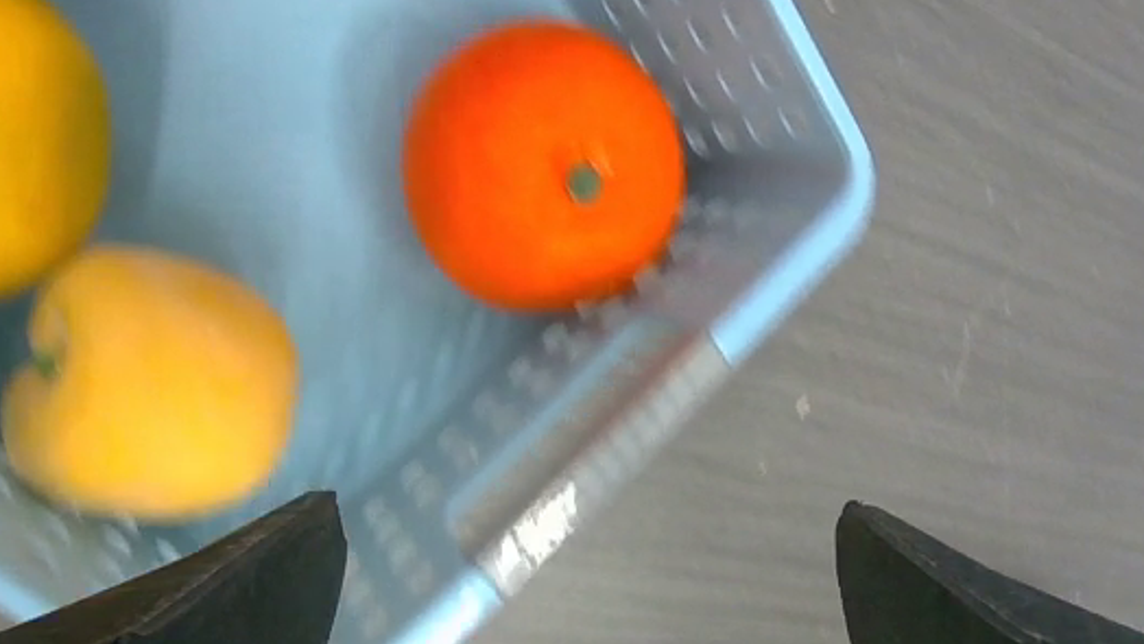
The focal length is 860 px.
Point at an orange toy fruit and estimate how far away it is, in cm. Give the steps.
Pixel: (544, 145)
Endpoints: (544, 20), (544, 308)
Apparent size = 308 − 20 = 288 px
True size ≈ 7.1 cm
Distance = focal length × true size ÷ apparent size = 860 × 7.1 ÷ 288 = 21.2 cm
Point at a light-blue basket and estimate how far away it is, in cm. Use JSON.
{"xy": [267, 25], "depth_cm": 22.8}
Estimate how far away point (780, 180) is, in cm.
23.2
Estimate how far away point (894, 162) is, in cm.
32.6
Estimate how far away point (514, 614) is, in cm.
29.9
